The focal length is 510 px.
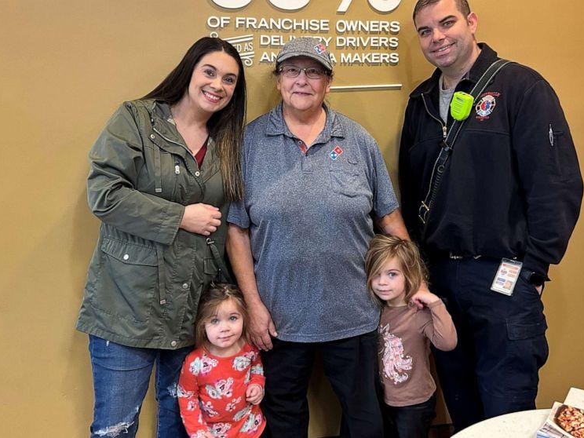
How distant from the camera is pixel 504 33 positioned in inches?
84.4

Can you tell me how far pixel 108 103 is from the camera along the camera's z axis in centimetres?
195

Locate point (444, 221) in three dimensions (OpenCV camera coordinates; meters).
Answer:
(0.54, 0.01, 1.80)

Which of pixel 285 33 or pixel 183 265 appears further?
pixel 285 33

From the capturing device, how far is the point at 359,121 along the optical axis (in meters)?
2.10

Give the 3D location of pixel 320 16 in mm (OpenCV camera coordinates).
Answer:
(114, -803, 2023)

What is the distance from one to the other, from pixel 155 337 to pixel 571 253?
1888 millimetres

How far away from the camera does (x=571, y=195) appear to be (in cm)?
164

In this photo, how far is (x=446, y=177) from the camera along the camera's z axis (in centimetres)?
181

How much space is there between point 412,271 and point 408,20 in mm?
1036

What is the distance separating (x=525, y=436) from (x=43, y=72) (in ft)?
6.43

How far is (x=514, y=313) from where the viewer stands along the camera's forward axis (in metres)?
1.72

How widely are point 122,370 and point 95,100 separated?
0.99 metres

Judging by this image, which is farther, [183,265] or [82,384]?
[82,384]

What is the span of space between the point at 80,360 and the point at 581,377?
7.51ft

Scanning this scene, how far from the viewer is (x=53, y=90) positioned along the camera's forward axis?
1918 millimetres

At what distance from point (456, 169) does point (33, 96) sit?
1.55m

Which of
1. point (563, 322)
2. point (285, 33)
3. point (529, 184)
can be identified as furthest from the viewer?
point (563, 322)

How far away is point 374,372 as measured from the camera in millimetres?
1870

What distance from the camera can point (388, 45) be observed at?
2073 mm

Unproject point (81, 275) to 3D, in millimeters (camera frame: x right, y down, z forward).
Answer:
(-822, 222, 2031)

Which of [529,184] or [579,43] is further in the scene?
[579,43]

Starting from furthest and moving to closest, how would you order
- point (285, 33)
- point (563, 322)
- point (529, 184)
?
point (563, 322) → point (285, 33) → point (529, 184)
